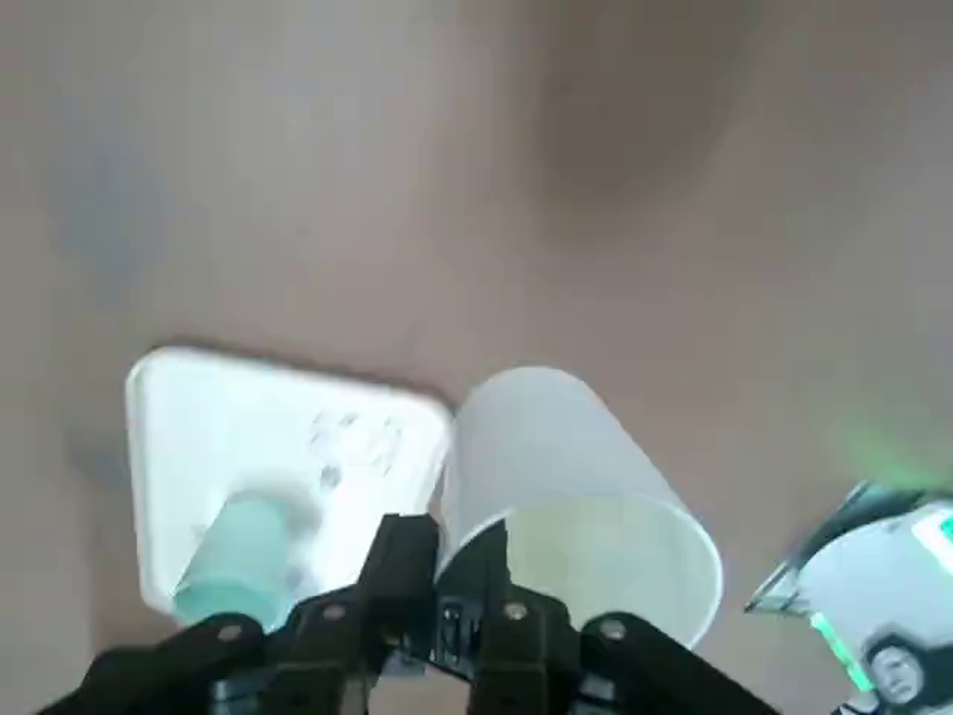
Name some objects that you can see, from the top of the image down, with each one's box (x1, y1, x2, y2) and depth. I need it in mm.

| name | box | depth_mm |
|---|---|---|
| white tray | [127, 347, 451, 614] | 414 |
| light green cup | [173, 495, 292, 630] | 403 |

